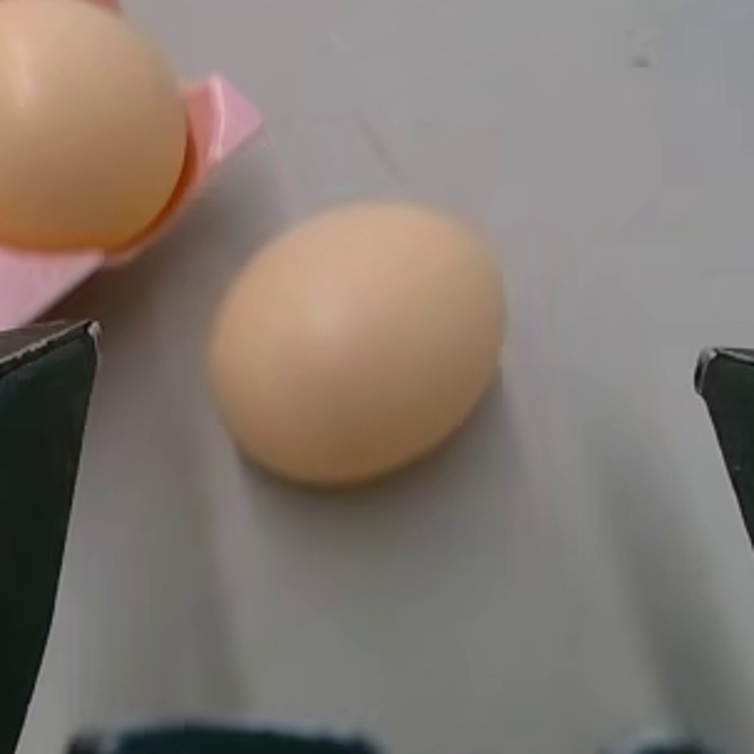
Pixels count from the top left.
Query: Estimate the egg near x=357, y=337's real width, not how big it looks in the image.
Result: 4.5 centimetres
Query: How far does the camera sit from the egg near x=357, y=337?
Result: 13.3 centimetres
